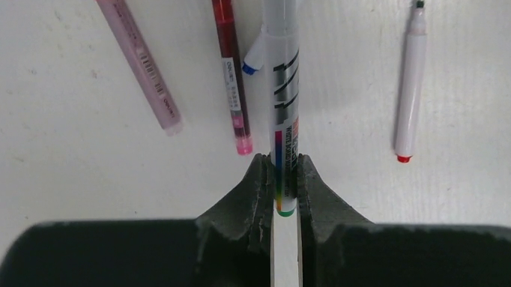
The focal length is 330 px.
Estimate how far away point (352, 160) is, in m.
0.20
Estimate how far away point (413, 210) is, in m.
0.21
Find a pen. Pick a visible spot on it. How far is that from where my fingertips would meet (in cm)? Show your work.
Where the fingertips would meet: at (288, 155), depth ≈ 14.9 cm
Pen: at (132, 35), depth ≈ 17.0 cm
Ahead = object depth − fingertip depth = 17.0 − 14.9 = 2.1 cm
Right of the fingertips ≈ -8.2 cm
Down from the fingertips ≈ -6.0 cm
Straight-line distance = √(ahead² + right² + down²) = √(2.1² + (-8.2)² + (-6.0)²) = 10.4 cm
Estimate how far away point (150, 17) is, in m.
0.17
